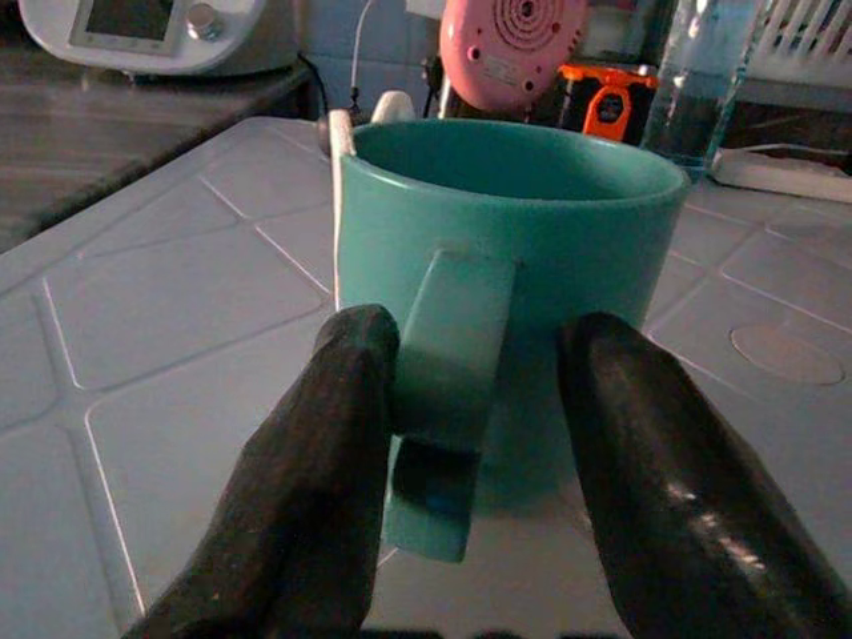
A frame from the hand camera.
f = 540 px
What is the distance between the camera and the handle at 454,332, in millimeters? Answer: 85
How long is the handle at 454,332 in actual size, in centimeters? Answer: 5.2
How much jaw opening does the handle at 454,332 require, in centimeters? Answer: 1.4
